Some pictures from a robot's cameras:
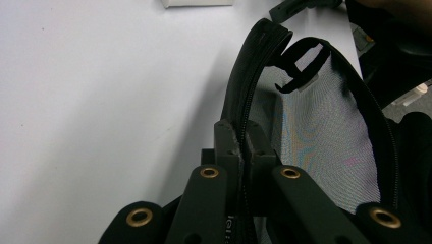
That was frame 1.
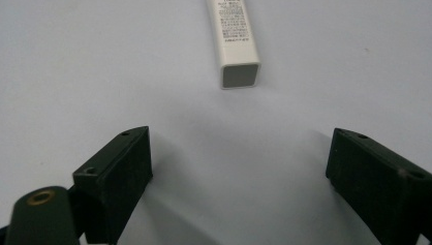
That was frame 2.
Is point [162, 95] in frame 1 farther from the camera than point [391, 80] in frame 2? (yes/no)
yes
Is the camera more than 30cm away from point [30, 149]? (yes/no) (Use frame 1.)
no
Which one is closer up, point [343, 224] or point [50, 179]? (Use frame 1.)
point [343, 224]
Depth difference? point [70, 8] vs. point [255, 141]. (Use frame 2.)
around 5.0cm
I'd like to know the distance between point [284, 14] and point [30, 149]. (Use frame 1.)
around 28.1cm
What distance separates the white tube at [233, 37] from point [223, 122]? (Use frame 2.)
around 4.3cm
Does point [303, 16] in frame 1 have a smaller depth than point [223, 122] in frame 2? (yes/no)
no
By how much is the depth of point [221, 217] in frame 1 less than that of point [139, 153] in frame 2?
2.4cm
